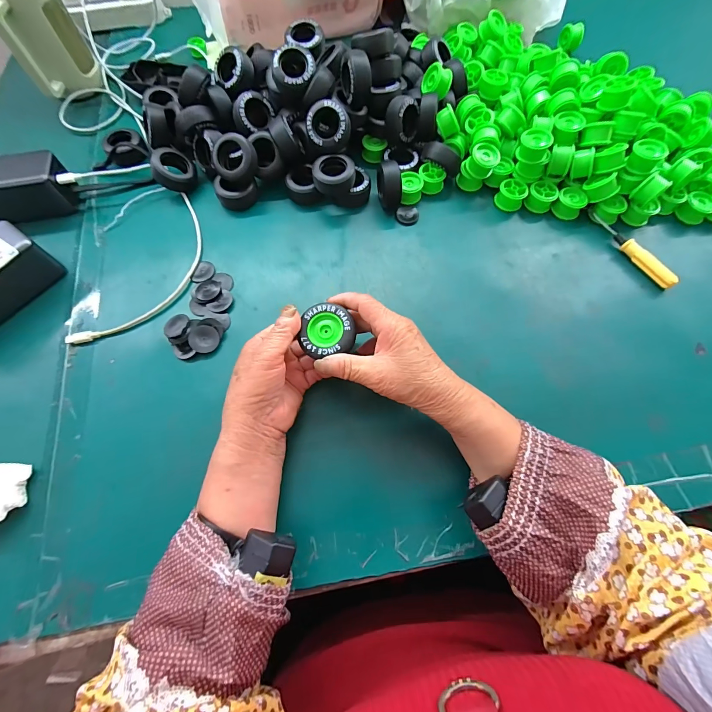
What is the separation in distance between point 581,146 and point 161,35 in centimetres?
70.6

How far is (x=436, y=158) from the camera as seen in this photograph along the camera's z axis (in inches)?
16.03

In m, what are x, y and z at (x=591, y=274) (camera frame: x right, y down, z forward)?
(0.271, -0.094, 0.391)

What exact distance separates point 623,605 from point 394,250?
0.359 m

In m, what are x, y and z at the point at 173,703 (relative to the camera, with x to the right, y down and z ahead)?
(-0.098, 0.187, 0.181)

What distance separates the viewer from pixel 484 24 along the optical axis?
481 millimetres

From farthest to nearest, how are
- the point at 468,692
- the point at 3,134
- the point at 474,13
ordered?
the point at 474,13 → the point at 3,134 → the point at 468,692

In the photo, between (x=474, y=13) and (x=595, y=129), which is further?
(x=474, y=13)

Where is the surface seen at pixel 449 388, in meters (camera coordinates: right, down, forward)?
(0.071, 0.025, 0.259)

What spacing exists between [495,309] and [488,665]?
0.984 ft

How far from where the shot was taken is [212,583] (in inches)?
8.15

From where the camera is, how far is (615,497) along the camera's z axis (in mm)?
215

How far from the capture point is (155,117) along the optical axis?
16.57 inches

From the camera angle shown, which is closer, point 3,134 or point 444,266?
point 444,266

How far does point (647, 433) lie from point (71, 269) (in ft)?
2.055

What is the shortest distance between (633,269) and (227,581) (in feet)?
1.643

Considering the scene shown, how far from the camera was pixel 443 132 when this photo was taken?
420 mm

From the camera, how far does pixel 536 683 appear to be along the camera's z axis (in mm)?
184

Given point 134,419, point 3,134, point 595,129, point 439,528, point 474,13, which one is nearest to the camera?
point 439,528

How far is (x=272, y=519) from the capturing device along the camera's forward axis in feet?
0.855

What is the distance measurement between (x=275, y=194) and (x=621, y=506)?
453 mm

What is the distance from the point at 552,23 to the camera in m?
0.550

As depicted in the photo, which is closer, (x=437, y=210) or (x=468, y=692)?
(x=468, y=692)
